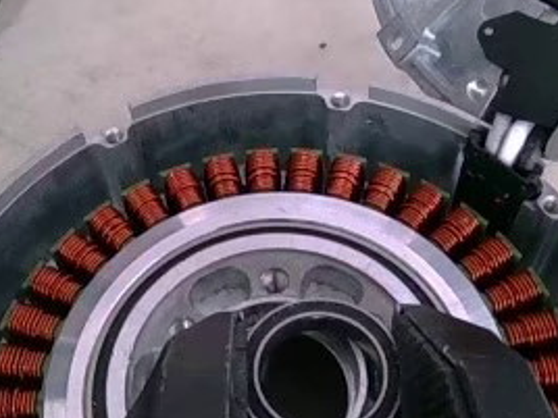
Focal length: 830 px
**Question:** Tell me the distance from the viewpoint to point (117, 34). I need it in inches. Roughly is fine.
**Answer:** 6 inches.

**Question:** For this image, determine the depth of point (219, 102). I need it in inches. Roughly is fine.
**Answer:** 5 inches.

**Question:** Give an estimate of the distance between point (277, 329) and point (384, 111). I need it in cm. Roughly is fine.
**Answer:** 4 centimeters.

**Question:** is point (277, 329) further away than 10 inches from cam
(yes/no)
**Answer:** No.

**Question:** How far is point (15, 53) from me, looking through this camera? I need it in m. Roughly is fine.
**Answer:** 0.16 meters.

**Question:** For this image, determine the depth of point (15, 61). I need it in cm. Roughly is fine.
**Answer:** 16 centimeters.

